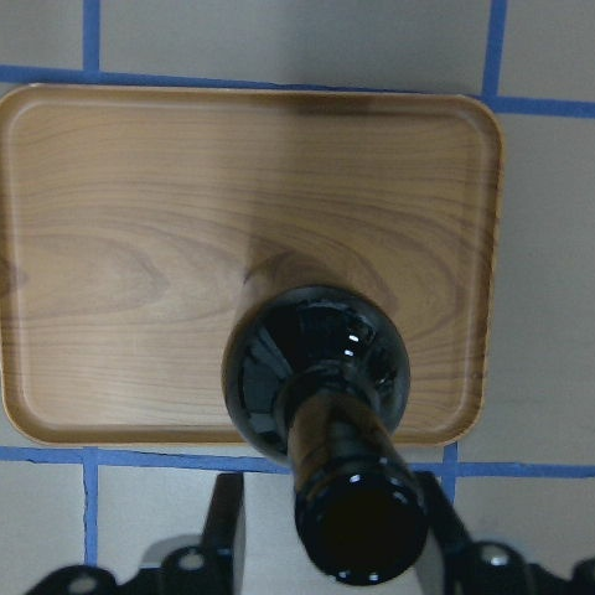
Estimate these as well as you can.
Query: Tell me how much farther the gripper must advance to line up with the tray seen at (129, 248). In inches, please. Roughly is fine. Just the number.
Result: 8
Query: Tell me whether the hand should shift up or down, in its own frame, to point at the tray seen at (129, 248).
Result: up
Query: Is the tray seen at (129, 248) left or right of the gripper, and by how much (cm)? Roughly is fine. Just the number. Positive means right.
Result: -11
